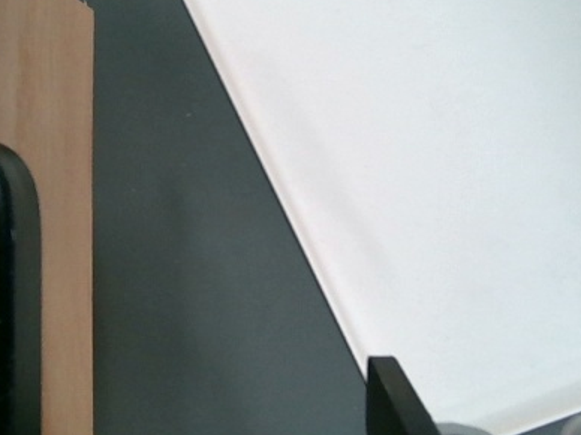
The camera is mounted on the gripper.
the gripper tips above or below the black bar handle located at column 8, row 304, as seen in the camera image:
Below.
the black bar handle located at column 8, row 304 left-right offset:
Left: 0.037 m.
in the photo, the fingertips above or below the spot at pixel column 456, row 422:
Above.
